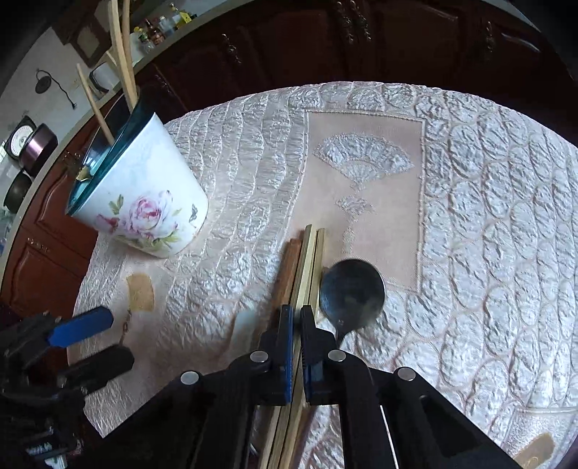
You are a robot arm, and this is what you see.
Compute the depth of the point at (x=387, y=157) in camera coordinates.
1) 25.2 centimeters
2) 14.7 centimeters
2
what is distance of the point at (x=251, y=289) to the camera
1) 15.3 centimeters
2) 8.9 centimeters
1
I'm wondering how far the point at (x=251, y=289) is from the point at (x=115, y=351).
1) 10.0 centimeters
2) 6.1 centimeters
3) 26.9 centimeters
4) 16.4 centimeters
1
